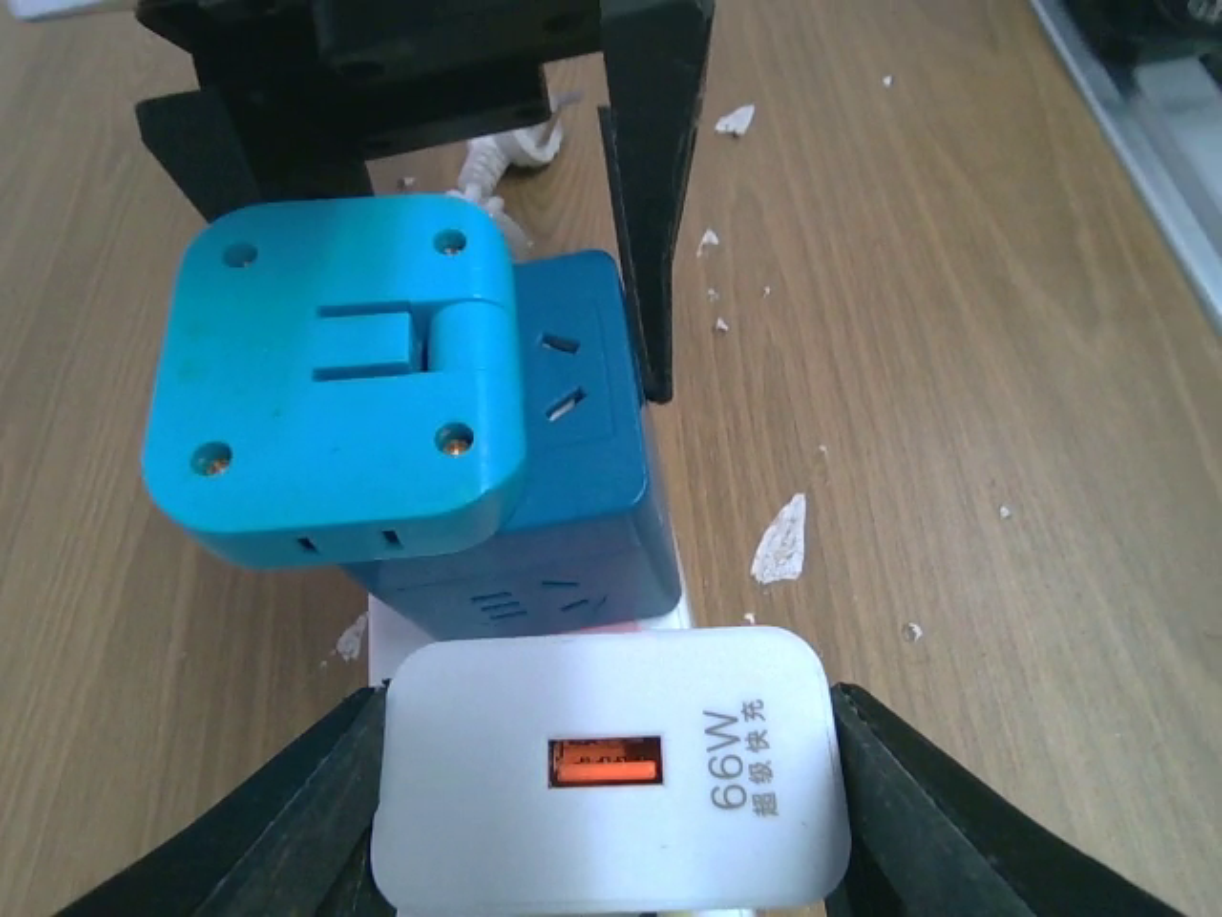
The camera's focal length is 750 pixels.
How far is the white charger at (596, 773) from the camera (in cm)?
8.0
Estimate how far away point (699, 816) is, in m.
0.076
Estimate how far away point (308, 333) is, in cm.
12.1
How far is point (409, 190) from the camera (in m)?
0.302
